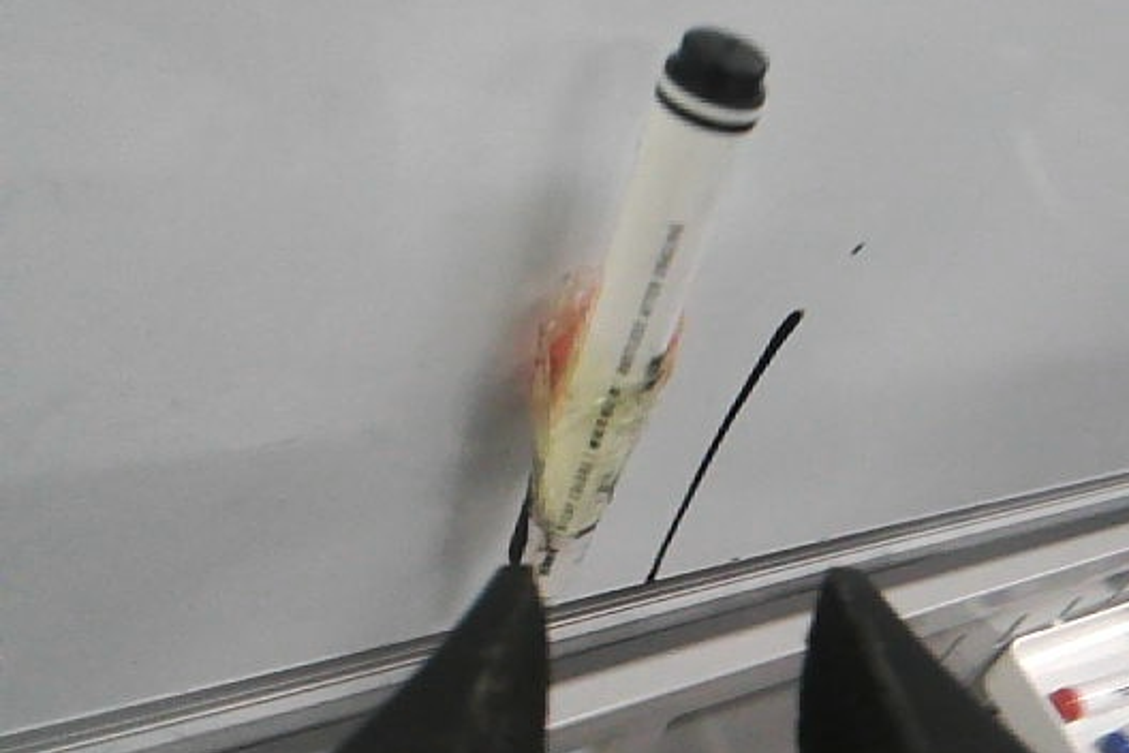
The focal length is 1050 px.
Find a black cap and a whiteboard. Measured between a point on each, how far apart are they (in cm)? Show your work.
Black cap: at (715, 65), depth ≈ 14.7 cm
Whiteboard: at (321, 127), depth ≈ 14.7 cm
Difference in the image plane ≈ 5.5 cm
Depth difference = 14.7 - 14.7 = 0.0 cm
Total distance = sqrt(difference in the image plane^2 + depth difference^2) = sqrt(5.5^2 + 0.0^2) = 5.5 cm
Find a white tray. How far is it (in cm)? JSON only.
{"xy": [1108, 640], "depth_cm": 54.1}
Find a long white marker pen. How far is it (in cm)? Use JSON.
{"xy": [610, 343], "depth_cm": 17.3}
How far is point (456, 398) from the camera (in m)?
0.20
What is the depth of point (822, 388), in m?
0.25
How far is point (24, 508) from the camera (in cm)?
16.8
